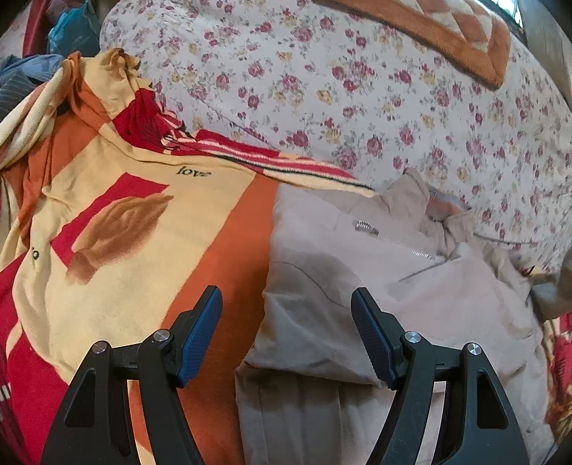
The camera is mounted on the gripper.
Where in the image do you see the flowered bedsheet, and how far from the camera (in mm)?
(326, 84), 296 mm

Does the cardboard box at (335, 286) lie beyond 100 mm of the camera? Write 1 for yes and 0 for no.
There isn't a cardboard box in this view.

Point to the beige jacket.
(326, 274)

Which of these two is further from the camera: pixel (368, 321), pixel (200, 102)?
Pixel (200, 102).

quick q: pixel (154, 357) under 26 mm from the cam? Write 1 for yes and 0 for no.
0

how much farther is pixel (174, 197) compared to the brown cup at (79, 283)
No brown cup in view, so I can't say.

